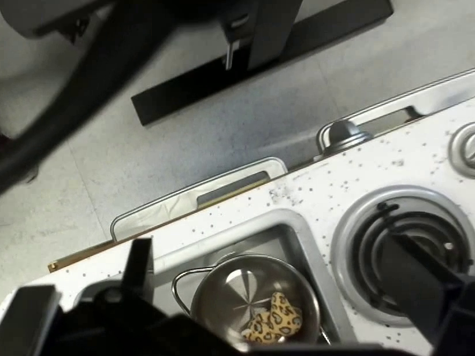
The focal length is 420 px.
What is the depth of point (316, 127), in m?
0.941
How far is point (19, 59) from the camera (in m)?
0.973
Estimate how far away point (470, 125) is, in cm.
38.7
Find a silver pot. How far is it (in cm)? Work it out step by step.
Location: (240, 282)
Edge pixels: (175, 298), (316, 298)
Span in the image = 316 - 175 = 141 px
Actual span: about 14.1 cm
Distance = focal length * actual span / span in the image = 420 * 14.1 / 141 = 42.0 cm
